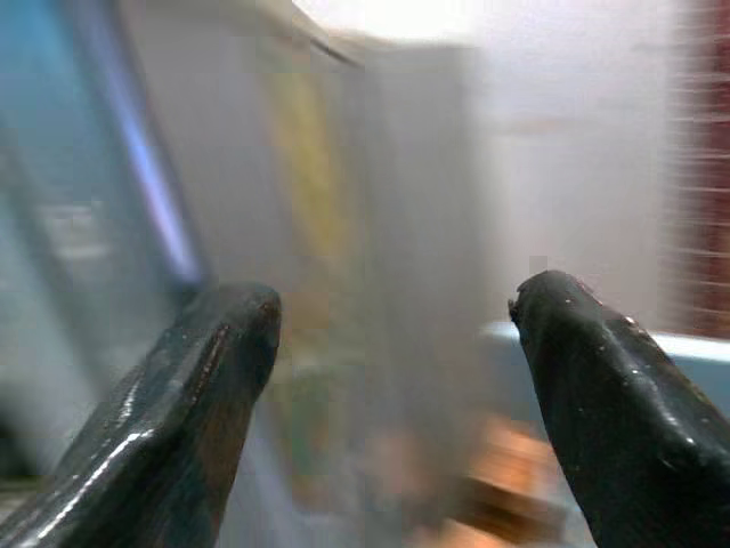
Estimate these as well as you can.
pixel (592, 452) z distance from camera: 3in
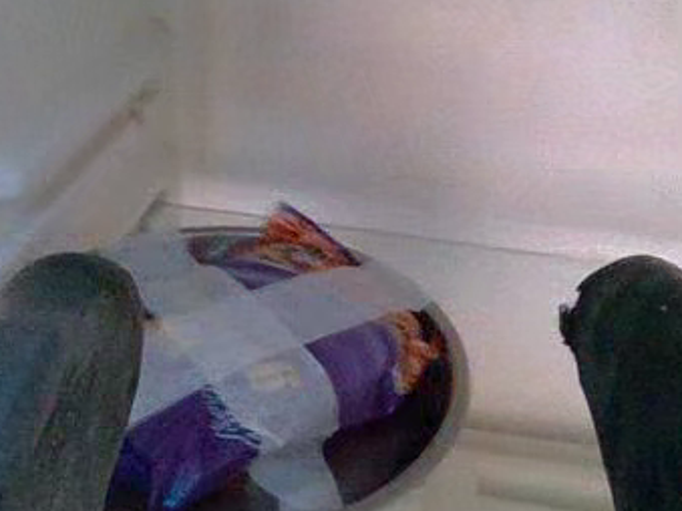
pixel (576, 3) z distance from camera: 14in
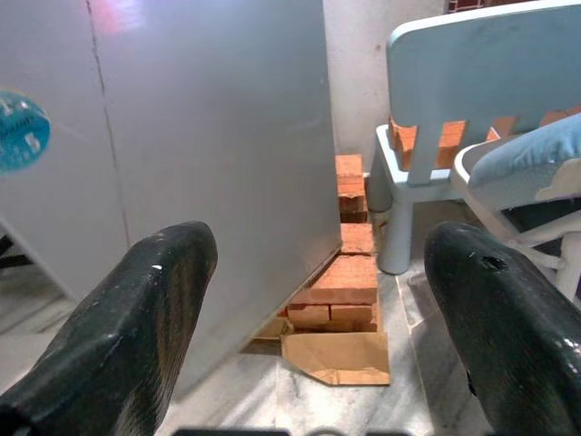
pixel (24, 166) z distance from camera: 12in
